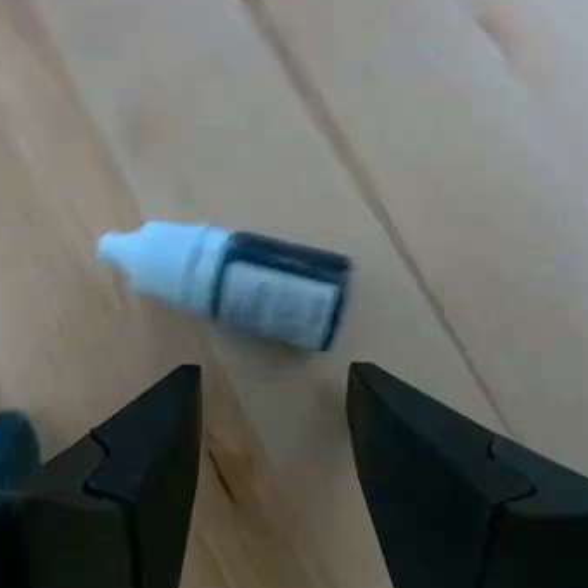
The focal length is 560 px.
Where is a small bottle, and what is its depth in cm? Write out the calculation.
Pixel: (263, 282)
Edge pixels: (211, 317), (232, 232)
Span in pixels = √((232 - 211)² + (317 - 232)²) = 88 px
Physical span ≈ 1.7 cm
Distance = focal length · physical span / span in pixels = 560 · 1.7 / 88 = 10.8 cm
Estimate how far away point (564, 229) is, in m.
0.116
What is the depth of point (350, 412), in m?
0.103
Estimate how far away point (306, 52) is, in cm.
12.8
